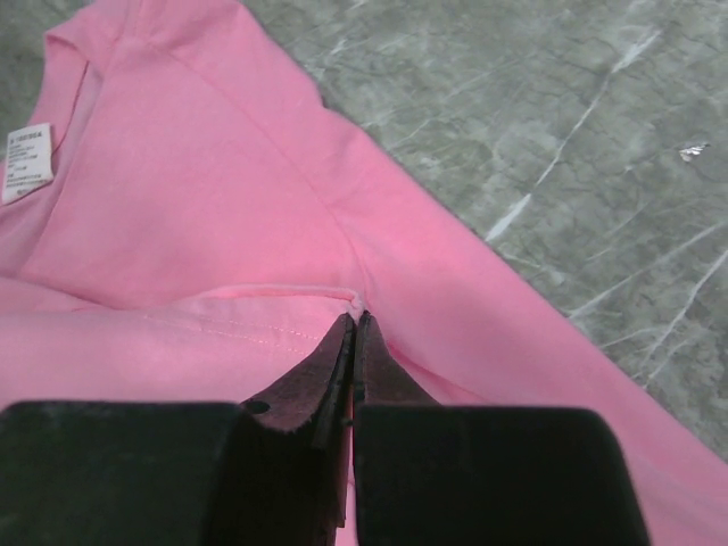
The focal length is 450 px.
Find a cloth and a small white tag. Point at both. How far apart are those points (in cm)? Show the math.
Cloth: pixel (218, 215), depth ≈ 24.0 cm
Small white tag: pixel (29, 171), depth ≈ 24.6 cm
Difference across the image ≈ 11.1 cm
Depth difference = 24.6 - 24.0 = 0.6 cm
Total distance = √(difference across the image² + depth difference²) = √(11.1² + 0.6²) = 11.1 cm
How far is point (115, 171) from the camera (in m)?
0.243
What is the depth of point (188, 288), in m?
0.240
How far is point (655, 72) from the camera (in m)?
0.231
